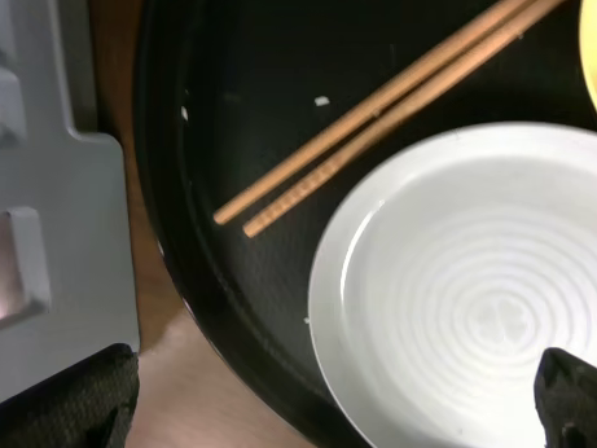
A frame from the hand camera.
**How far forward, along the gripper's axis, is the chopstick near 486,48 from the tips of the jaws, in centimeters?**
about 12.5 centimeters

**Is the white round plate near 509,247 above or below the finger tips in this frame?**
above

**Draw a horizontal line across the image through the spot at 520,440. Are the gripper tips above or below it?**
above

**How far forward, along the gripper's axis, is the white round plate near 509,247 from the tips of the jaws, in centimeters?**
about 10.1 centimeters

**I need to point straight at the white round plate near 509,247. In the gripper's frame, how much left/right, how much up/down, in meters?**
right: 0.082 meters and down: 0.025 meters

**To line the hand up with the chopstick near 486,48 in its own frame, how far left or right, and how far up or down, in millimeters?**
right: 66 millimeters and up: 61 millimeters

